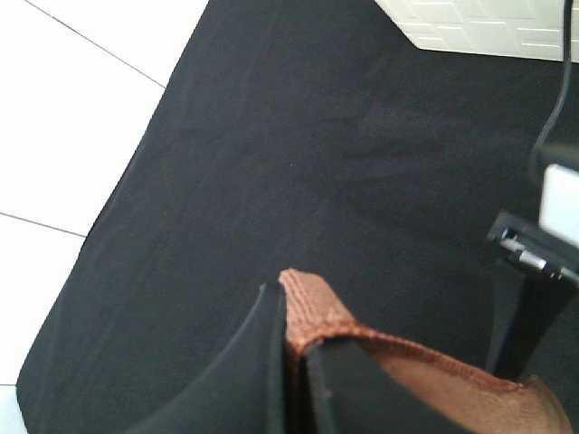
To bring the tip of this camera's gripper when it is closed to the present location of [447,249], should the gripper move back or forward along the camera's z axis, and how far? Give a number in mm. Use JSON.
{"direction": "forward", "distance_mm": 389}

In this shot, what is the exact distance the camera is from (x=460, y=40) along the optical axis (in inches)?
21.40

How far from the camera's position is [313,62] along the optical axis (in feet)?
2.432

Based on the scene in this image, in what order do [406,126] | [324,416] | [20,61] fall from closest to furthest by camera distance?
[324,416] < [406,126] < [20,61]

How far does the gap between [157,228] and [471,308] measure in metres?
0.592

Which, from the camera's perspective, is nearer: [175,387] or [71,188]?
[175,387]

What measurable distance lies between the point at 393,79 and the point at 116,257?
643 mm

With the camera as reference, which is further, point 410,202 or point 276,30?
point 276,30

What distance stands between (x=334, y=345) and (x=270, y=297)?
2.5 centimetres

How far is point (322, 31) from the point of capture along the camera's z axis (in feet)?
2.467

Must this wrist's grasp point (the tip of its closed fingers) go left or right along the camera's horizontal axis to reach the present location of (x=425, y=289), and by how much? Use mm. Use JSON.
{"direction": "right", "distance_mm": 158}

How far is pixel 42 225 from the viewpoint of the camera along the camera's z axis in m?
0.939

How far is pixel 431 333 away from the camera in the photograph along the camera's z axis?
0.495m

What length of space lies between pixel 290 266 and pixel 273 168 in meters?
0.168

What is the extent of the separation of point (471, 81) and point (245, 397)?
1.866 feet

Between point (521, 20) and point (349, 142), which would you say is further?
point (349, 142)

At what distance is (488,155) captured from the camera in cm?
51.3

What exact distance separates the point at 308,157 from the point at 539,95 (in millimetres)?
311

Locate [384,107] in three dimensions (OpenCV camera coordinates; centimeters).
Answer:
(13.5, -12.6, 62.3)

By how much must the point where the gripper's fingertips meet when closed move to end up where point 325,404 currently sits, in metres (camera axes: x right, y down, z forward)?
(0.006, -0.001, -0.055)

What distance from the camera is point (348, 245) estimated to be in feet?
1.941

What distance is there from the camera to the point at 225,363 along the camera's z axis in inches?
3.10

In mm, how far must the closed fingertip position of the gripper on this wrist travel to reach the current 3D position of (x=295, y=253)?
520

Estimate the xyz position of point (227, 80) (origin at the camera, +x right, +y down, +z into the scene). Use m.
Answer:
(-0.118, -0.228, 0.875)

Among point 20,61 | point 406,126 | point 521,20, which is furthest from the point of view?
point 20,61

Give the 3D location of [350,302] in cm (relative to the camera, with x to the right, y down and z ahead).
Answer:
(7.9, 13.2, 56.2)

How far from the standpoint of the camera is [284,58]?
79.0 cm
